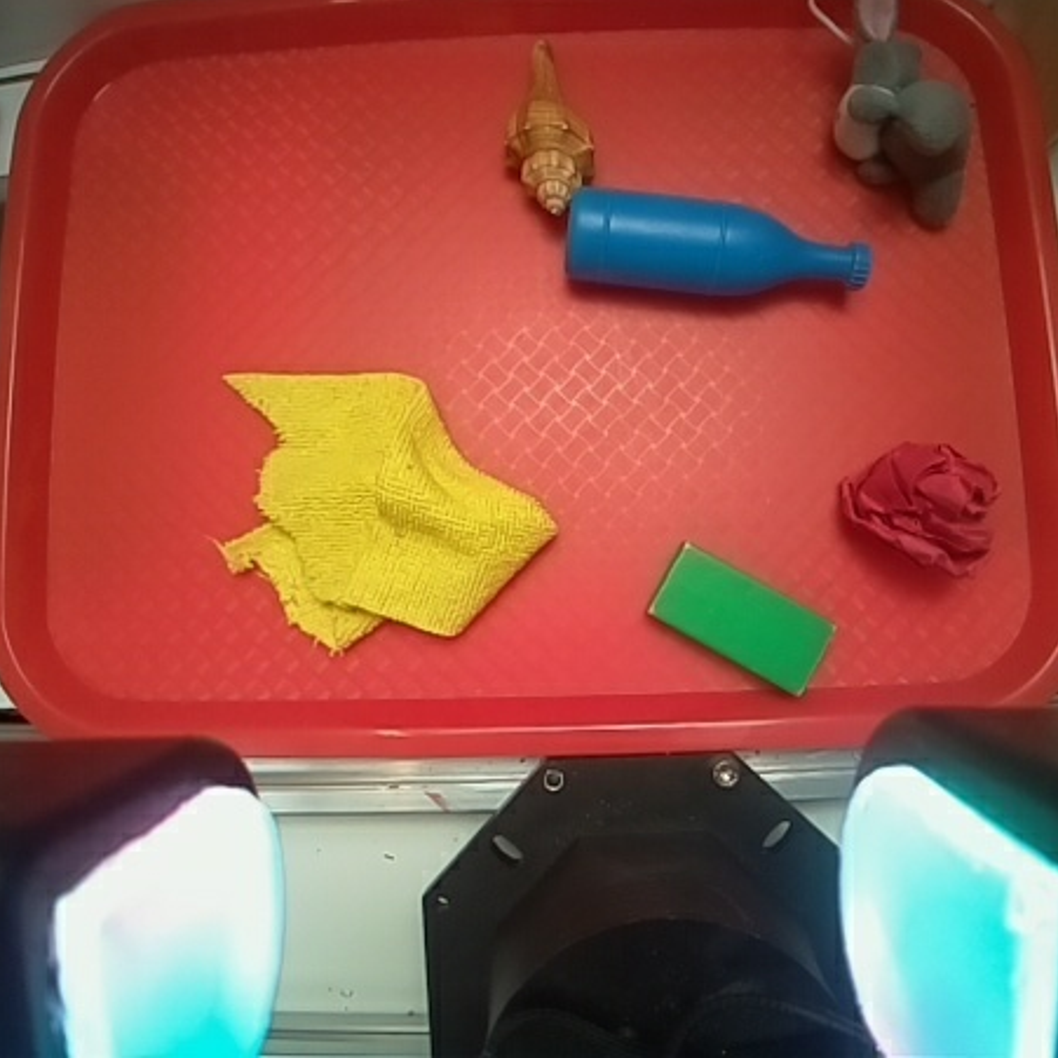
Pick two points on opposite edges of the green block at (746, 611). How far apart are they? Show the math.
True size ~ 3.0 cm
Endpoints: (722, 656), (763, 582)
Size in the image = sqrt((763 - 722)**2 + (656 - 582)**2) = 85 px
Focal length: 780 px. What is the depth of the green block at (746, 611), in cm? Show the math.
Distance from the camera = focal length * true size / size in the image = 780 * 3.0 / 85 = 27.5 cm
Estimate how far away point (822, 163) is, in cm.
30.3
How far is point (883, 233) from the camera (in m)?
0.30
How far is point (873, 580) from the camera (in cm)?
28.8
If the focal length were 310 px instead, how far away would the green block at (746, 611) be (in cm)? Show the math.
Distance from the camera = focal length * true size / size in the image = 310 * 3.0 / 85 = 10.9 cm
